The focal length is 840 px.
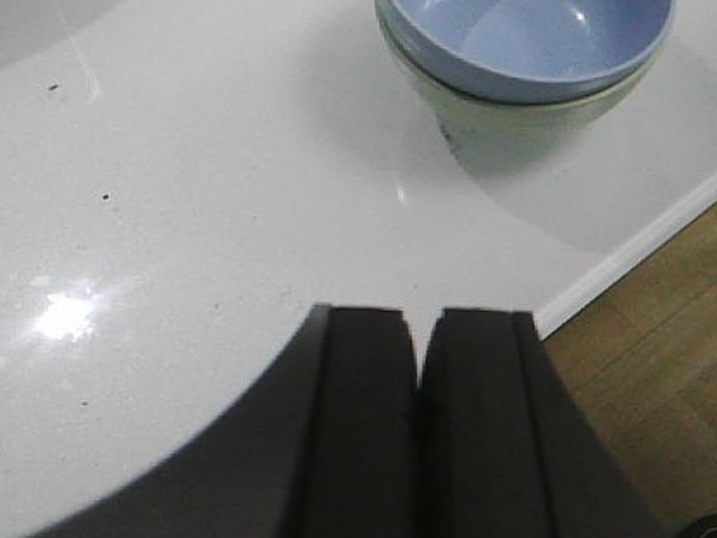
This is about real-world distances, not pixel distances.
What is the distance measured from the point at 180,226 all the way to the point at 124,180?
39mm

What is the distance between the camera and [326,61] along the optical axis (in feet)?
1.41

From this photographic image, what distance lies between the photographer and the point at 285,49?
1.431 ft

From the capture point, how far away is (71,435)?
0.36 m

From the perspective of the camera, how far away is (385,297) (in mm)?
370

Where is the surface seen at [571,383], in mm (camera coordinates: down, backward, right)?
(154, -1146, 287)

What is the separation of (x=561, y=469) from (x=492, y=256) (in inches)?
11.57

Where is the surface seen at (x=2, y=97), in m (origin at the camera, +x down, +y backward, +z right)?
(-0.087, -0.437, -0.179)

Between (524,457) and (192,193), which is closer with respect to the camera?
(524,457)

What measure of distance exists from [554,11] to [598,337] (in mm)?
831

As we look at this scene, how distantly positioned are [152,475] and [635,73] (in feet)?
1.01

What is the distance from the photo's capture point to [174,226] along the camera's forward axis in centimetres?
39.5

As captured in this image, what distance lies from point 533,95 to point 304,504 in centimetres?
27.4

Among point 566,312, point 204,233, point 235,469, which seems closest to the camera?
point 235,469

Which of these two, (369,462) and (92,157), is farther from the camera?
(92,157)

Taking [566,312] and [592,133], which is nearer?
[566,312]

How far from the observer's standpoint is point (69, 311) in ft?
1.25

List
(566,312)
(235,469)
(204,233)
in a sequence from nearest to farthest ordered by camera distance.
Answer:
(235,469), (566,312), (204,233)

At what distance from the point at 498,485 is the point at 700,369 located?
115.6 centimetres

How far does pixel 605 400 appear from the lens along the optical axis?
113.3 cm

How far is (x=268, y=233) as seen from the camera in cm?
39.0

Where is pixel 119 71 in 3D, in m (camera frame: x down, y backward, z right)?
(-0.102, -0.438, -0.122)

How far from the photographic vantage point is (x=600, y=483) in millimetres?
82
